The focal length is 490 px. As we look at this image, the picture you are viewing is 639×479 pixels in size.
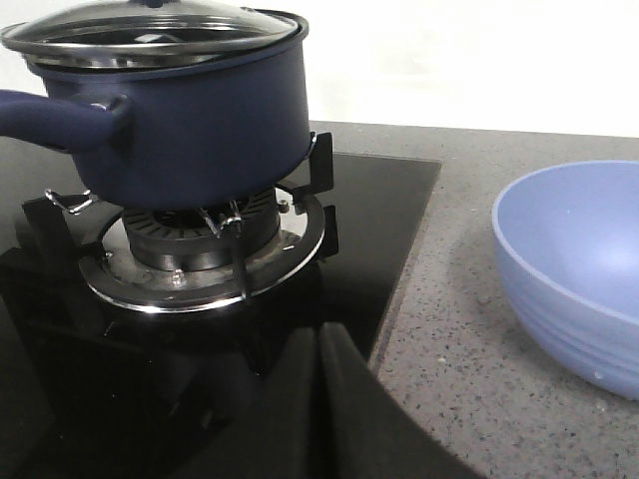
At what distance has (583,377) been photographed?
9.05 inches

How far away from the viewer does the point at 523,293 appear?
216 millimetres

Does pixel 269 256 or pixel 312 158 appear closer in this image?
pixel 269 256

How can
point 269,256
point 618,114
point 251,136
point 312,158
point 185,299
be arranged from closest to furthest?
point 251,136
point 185,299
point 269,256
point 312,158
point 618,114

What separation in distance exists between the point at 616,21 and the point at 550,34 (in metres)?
0.06

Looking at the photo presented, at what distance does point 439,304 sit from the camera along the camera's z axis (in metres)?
0.30

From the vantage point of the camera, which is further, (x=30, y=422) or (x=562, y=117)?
(x=562, y=117)

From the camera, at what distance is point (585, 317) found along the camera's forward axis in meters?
0.20

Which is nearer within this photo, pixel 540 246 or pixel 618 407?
pixel 618 407

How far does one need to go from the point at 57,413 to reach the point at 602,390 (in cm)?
27.1

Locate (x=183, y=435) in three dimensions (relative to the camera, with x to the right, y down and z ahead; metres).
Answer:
(-0.066, 0.097, 0.232)

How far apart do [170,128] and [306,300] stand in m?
0.13

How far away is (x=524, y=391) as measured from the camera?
0.804 feet

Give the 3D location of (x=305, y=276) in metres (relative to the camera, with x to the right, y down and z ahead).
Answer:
(-0.012, 0.032, 0.329)

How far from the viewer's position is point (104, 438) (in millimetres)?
233

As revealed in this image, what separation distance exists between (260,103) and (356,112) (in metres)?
0.33

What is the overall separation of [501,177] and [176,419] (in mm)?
340

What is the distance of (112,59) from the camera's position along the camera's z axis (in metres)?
0.24

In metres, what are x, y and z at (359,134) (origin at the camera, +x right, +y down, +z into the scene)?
(0.042, -0.109, 0.561)

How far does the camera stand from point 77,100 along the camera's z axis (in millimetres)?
246

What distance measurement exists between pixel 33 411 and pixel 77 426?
0.095 feet

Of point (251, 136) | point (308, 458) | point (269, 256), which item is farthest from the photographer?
point (269, 256)

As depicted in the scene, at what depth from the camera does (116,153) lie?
0.26m
